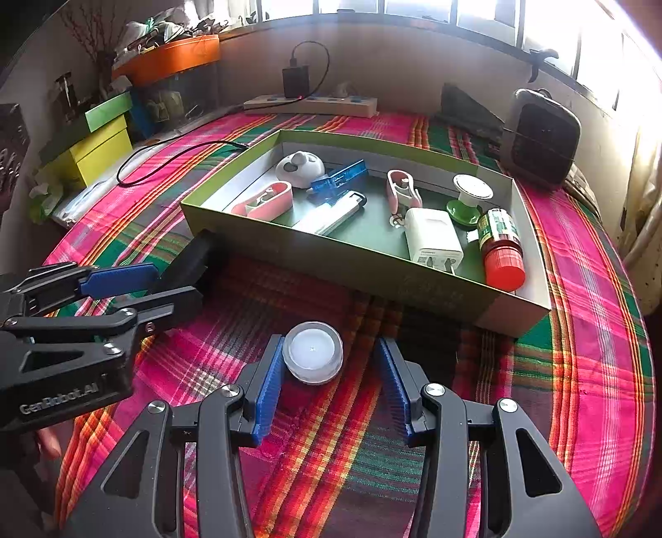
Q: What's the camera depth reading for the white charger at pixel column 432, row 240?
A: 14.4 centimetres
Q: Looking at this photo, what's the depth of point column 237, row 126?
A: 36.4 centimetres
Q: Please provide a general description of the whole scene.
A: A round table covered with a colourful plaid cloth stands beside a curved wall with windows above it. An open shallow box holding various small items rests on the table, with a power strip and other household objects behind it. Black robotic grippers with blue pads reach in from the left and the bottom of the view.
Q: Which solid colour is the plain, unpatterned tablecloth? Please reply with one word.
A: Patterned
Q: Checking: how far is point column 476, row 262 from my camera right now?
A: 16.1 centimetres
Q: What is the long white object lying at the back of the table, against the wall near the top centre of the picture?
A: A power strip
